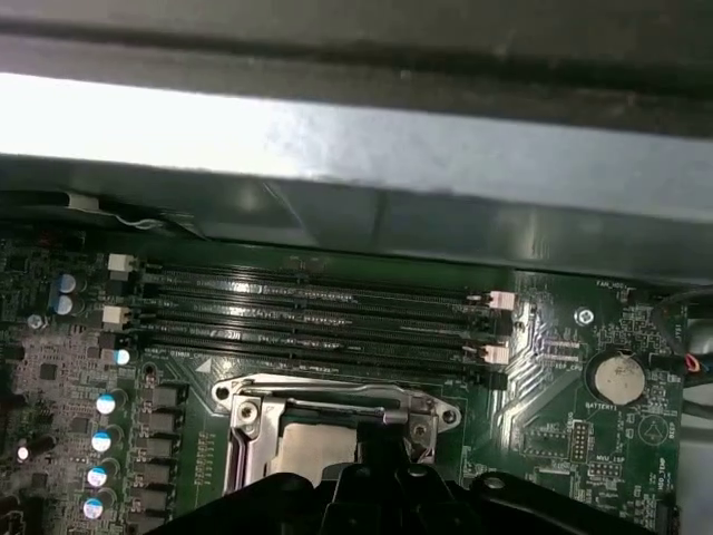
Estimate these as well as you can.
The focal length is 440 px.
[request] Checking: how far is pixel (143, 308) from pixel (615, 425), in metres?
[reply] 0.199
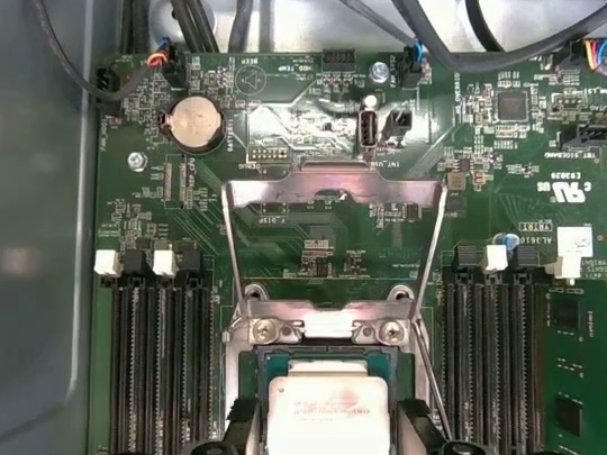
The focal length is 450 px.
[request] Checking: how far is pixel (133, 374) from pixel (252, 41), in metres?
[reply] 0.146
